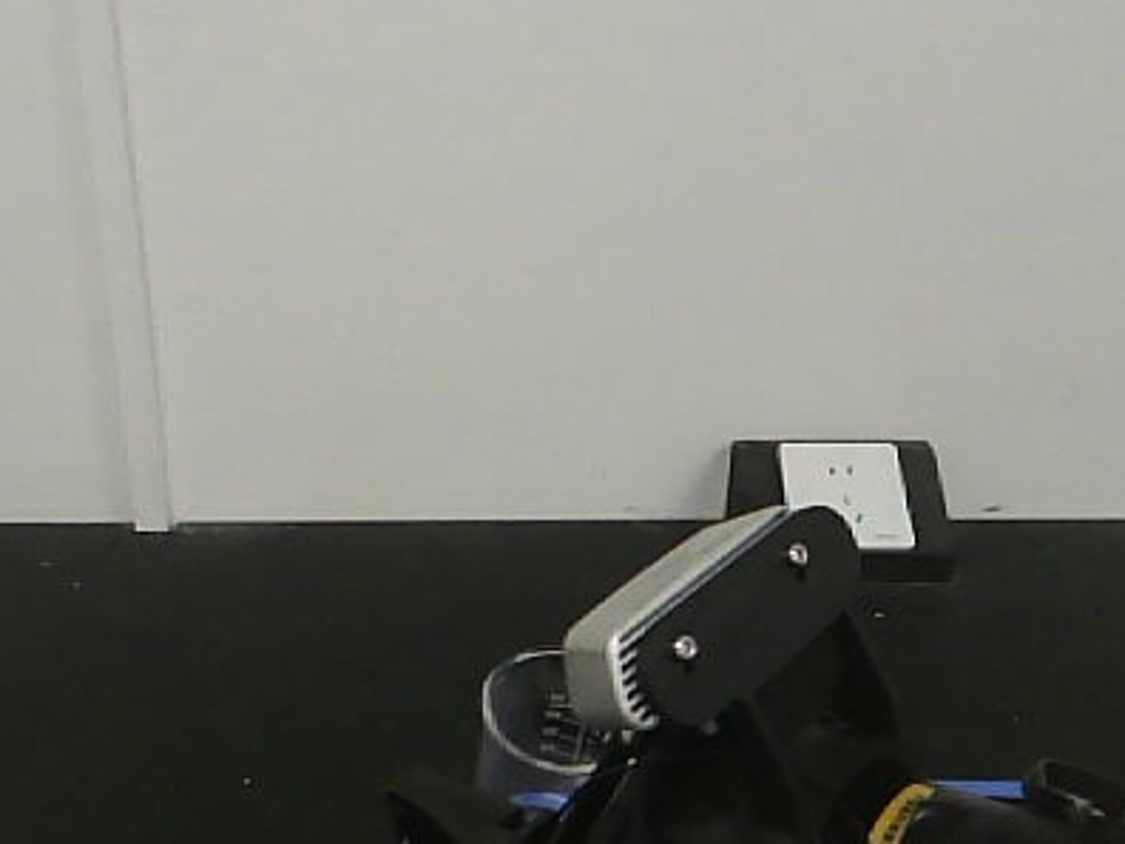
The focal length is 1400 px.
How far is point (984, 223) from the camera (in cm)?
98.0
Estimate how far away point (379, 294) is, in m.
0.991
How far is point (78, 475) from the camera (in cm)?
105.1
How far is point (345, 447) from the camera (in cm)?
104.6
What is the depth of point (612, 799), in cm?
37.5
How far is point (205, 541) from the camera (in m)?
1.049
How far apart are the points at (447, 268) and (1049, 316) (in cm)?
43.7
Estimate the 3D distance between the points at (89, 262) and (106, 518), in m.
0.201
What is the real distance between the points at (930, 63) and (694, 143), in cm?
16.4
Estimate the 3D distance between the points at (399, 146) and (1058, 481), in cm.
56.0
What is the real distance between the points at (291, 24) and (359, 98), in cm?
6.4
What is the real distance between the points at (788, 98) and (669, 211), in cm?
10.9
